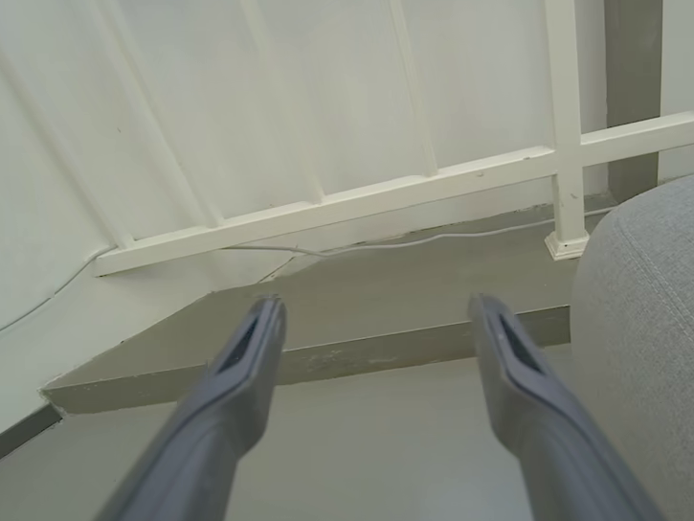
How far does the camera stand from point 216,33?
0.877m

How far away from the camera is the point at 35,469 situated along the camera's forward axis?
32.35 inches

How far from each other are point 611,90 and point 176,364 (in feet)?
3.099

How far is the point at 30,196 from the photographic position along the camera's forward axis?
2.665 feet

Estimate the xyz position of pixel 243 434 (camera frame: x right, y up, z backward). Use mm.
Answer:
(-18, -31, -82)

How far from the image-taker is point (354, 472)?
619 mm

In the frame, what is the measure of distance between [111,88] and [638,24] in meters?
0.911

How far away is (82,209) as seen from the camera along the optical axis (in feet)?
2.837

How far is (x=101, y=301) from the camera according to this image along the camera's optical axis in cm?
92.4

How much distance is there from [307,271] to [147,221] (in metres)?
0.332

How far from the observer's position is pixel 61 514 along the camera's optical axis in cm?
71.3

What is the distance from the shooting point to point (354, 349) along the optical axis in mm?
750

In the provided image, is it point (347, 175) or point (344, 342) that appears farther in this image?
point (347, 175)

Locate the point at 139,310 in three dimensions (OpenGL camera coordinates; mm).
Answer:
(-429, -105, -973)

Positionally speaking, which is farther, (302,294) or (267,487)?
(302,294)

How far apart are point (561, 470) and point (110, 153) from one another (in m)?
0.955

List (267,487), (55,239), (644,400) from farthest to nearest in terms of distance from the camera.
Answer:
(55,239) → (267,487) → (644,400)

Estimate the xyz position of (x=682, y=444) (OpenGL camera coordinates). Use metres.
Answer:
(0.184, -0.101, -0.244)

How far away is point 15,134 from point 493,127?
33.54 inches

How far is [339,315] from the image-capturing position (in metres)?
0.813

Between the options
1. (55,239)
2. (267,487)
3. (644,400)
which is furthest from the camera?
(55,239)

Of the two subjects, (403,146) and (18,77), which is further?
(403,146)

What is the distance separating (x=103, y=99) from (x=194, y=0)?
24.1 cm
